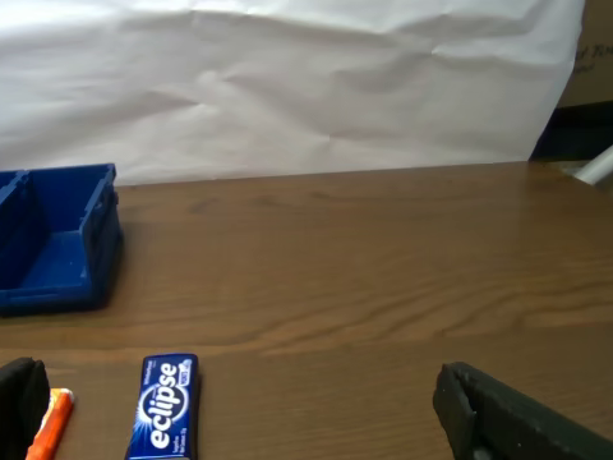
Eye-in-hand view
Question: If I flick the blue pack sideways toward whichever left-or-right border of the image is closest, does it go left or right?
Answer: Left.

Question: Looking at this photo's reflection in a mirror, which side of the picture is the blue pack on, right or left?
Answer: Right.

